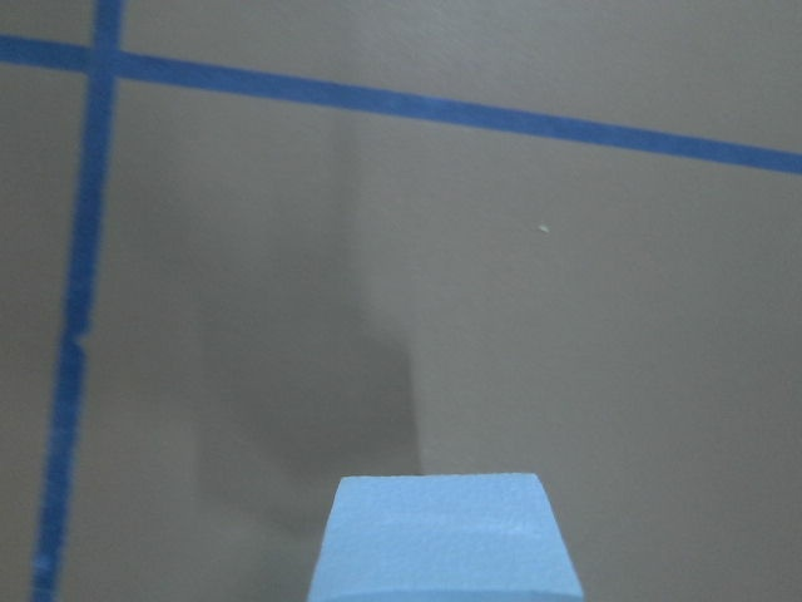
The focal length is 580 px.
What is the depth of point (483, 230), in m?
0.25
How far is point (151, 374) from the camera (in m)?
0.22
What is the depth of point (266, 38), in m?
0.23
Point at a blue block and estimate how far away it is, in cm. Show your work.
Position in the image: (421, 548)
Opposite edges: (325, 538), (560, 538)
Size in the image = 560 − 325 = 235 px
Actual size ≈ 6.2 cm
Distance = focal length × actual size / size in the image = 580 × 6.2 / 235 = 15.3 cm
